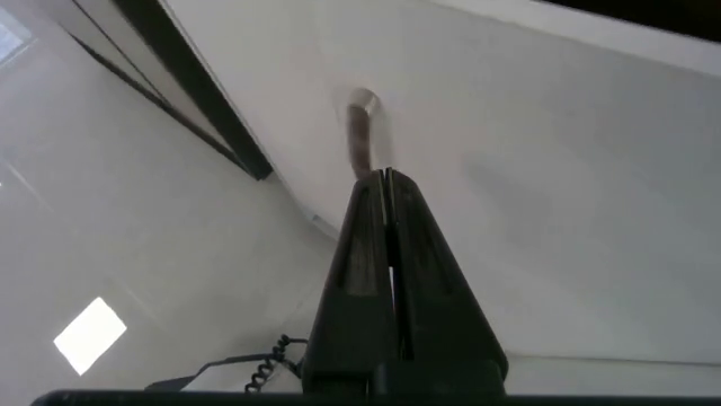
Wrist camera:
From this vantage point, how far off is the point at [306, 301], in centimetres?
86.1cm
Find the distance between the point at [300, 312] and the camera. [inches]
33.6in
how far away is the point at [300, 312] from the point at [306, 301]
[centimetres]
2.9cm
